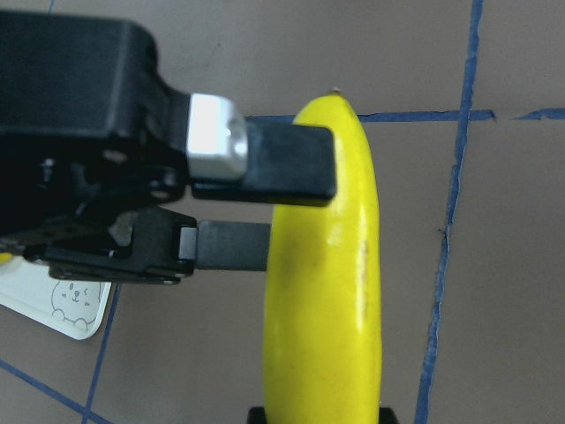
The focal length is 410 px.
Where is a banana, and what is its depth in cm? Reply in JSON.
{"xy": [322, 355], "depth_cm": 12.6}
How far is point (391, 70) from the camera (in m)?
0.423
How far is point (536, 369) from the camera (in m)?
0.309
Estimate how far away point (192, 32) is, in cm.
59.0
